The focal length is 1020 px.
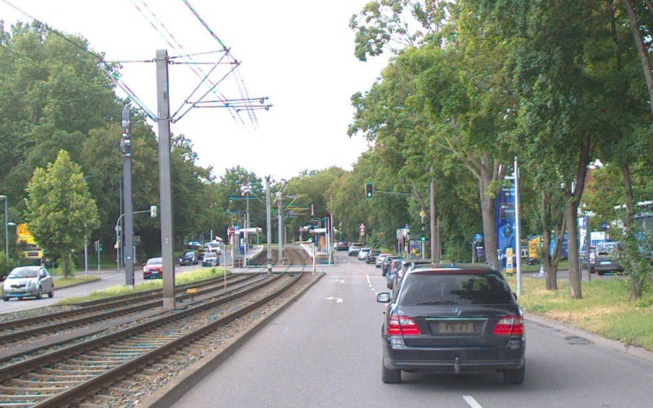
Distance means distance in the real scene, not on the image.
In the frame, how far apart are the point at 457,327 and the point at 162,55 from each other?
842 inches

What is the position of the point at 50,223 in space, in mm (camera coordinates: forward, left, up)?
(78820, 20848, -1485)

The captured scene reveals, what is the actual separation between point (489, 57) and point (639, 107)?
242 inches

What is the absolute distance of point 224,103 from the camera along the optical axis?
30732mm

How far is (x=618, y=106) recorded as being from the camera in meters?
23.1

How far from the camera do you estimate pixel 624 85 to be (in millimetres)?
22881

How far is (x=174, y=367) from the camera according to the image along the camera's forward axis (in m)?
14.0

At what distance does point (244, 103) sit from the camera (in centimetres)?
3055

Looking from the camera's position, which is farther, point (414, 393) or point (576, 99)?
point (576, 99)

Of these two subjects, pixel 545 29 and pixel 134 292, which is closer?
pixel 545 29

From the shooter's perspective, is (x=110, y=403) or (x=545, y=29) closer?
(x=110, y=403)

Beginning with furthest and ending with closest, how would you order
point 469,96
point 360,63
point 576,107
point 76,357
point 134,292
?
point 360,63
point 134,292
point 469,96
point 576,107
point 76,357

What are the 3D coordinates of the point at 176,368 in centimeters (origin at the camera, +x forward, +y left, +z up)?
(1376, 202, -211)

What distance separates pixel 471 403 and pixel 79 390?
4.66 metres

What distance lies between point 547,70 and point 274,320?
9088mm

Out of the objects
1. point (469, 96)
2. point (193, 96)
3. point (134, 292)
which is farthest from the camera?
point (134, 292)

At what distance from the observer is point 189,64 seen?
104 ft

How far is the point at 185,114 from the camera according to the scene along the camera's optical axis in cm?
3166

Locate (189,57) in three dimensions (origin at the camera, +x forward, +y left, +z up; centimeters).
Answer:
(3082, 404, 415)

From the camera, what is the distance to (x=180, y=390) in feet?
37.0

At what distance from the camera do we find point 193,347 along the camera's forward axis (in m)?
17.4

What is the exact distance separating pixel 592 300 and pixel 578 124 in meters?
5.22

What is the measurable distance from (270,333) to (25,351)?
5788 mm
